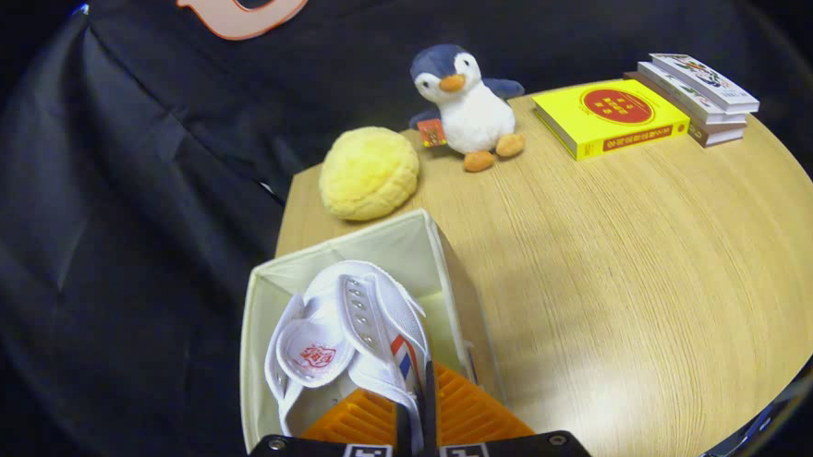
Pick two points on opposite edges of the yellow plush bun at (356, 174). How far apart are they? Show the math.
Physical span ≈ 15.0 cm
Opposite edges: (319, 174), (419, 174)
Span in pixels = 419 - 319 = 100 px
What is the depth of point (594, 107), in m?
0.405
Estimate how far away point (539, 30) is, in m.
0.446
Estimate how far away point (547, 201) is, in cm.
38.9
